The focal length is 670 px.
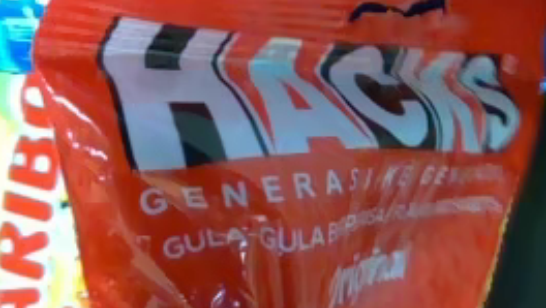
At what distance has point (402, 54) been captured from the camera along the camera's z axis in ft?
0.425

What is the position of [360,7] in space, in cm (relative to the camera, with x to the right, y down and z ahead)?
(1.6, -2.7, 12.8)

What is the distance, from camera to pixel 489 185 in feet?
0.422

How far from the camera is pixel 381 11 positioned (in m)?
0.129

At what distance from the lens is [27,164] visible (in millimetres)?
206

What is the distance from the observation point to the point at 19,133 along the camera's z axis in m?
0.207

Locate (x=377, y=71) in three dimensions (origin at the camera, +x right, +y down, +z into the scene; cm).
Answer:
(2.0, -1.5, 12.8)

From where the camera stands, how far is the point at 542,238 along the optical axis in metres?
0.168

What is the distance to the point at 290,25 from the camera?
0.409ft

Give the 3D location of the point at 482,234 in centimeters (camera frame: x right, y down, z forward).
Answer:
(4.0, 1.5, 12.7)

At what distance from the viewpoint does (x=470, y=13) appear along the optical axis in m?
0.134

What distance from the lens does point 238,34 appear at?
4.82 inches
